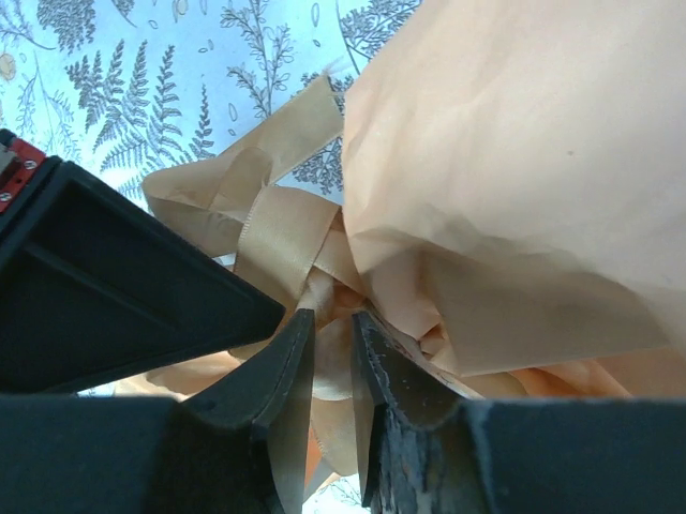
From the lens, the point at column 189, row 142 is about 9 in away.
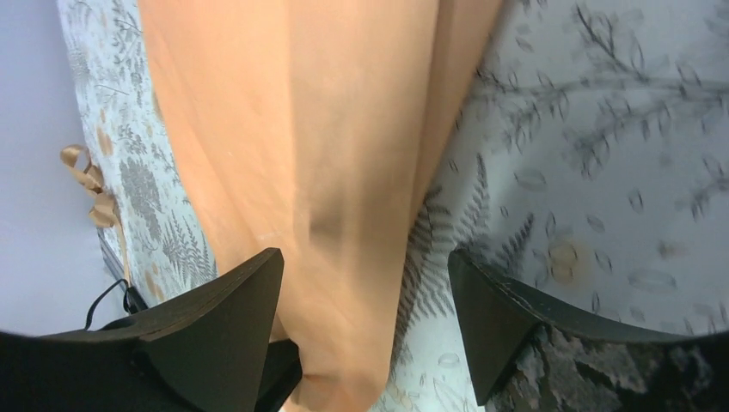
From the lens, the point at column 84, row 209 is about 28 in away.
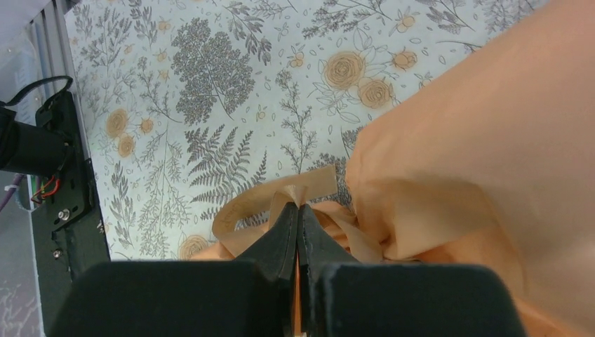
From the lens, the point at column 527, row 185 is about 5 in away.
